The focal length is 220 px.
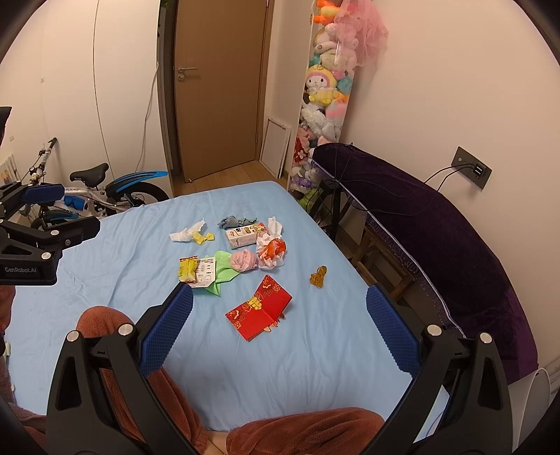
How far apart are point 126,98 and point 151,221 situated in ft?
2.766

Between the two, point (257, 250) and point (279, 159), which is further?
point (279, 159)

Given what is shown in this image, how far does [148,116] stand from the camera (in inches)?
39.24

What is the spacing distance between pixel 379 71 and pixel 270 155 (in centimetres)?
136.6

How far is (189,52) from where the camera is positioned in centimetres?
108.2

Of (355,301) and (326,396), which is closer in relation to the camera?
(326,396)

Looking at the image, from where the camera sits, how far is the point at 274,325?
47.4 centimetres

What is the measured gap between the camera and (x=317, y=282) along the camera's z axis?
22.36 inches

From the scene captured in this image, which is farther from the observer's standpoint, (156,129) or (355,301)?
(156,129)

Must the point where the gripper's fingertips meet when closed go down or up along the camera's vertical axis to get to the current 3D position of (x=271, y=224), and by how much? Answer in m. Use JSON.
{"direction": "up", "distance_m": 0.038}

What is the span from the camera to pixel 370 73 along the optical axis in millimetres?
831

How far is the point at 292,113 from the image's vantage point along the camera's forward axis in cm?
159.5

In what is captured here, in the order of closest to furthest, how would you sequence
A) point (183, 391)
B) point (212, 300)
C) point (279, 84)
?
point (183, 391), point (212, 300), point (279, 84)

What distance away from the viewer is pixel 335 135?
1051 millimetres

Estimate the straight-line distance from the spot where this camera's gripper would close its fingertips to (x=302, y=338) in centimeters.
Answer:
40.1

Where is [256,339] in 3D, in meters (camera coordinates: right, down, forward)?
(-0.054, 0.261, 0.444)

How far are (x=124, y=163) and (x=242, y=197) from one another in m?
0.935

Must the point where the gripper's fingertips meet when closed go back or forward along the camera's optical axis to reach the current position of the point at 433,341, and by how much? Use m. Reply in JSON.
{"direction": "back", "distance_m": 0.070}

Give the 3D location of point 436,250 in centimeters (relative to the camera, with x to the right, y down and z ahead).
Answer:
(49.2, 7.8, 54.3)

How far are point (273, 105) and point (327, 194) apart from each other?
1.293 meters

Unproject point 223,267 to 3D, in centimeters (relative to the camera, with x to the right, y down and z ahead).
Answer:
(-15.5, 11.7, 57.6)

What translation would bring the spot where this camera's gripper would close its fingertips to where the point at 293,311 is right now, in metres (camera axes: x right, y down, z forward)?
(0.032, 0.178, 0.377)

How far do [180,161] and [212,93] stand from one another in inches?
25.83

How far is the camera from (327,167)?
3.120ft

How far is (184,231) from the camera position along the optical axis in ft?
2.071

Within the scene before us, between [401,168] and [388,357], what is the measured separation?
80.6cm

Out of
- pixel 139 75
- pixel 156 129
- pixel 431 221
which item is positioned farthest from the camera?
pixel 156 129
